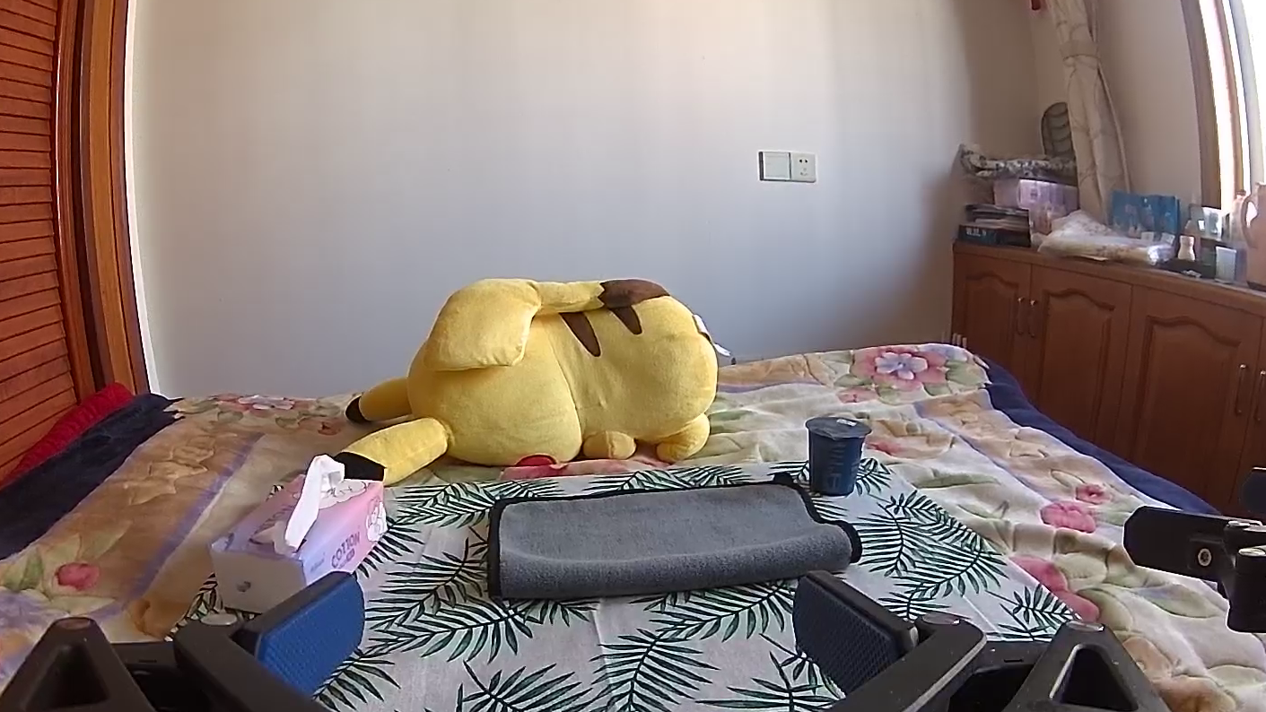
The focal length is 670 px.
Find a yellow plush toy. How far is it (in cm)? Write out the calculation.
Location: (519, 370)
Opposite edges: (522, 280), (536, 455)
Span in pixels = √((536 - 522)² + (455 - 280)²) = 176 px
Physical span ≈ 21.2 cm
Depth = focal length × physical span / span in pixels = 670 × 21.2 / 176 = 80.7 cm
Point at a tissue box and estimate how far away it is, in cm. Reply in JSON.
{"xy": [255, 577], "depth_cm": 43.9}
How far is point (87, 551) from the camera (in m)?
0.503
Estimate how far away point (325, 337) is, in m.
1.764
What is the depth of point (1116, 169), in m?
1.324
